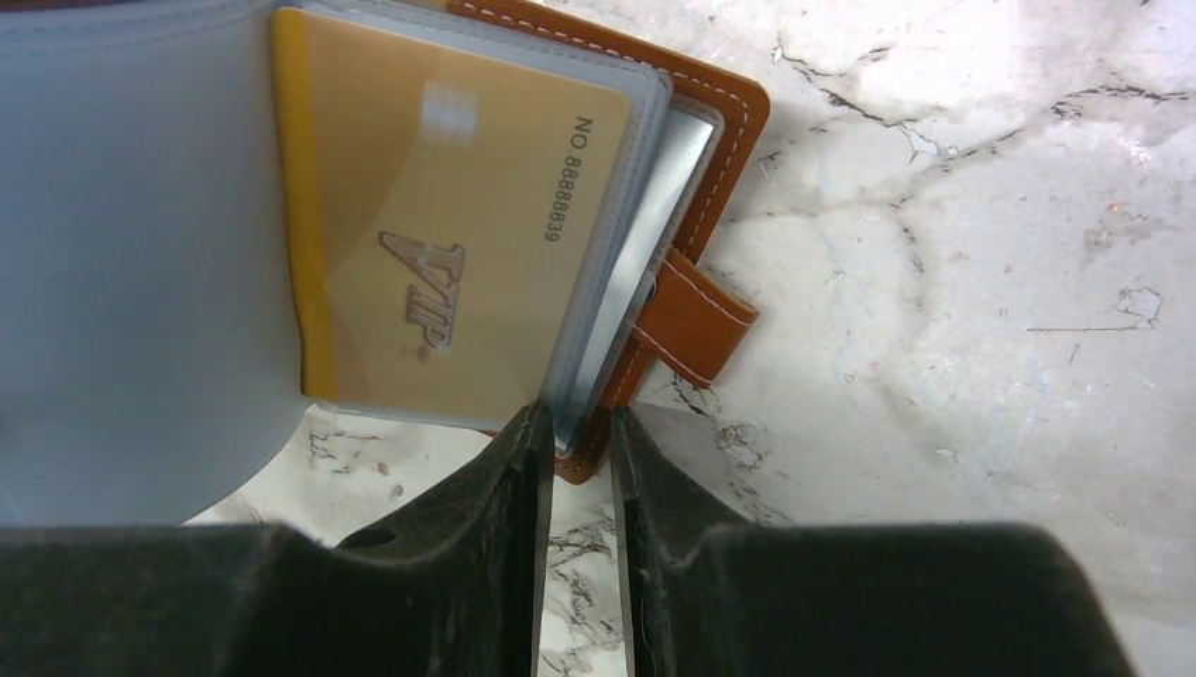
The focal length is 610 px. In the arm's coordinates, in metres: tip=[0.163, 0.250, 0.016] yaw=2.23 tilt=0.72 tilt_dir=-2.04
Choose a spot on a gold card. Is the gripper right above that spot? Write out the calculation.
Gold card: at (450, 147)
Where the gripper would land: (580, 419)
Offset right in the picture ≈ -0.009 m
Offset up in the picture ≈ 0.062 m
Picture right, in the arm's axes = (cos(yaw), sin(yaw)) = (cos(2.23), sin(2.23)) = (-0.612, 0.790)
Picture up, in the arm's axes = (-sin(yaw), cos(yaw)) = (-0.790, -0.612)
Move = offset right × picture right + offset up × picture up = -0.009 × (-0.612, 0.790) + 0.062 × (-0.790, -0.612) = (-0.043, -0.045) m
New position = tip + move = (0.163, 0.250) + (-0.043, -0.045) = (0.120, 0.205) m
Length of the move = √((-0.043)² + (-0.045)²) = 0.062 m
Lined up (within 0.02 m)? 0.062 ≥ 0.02, so no
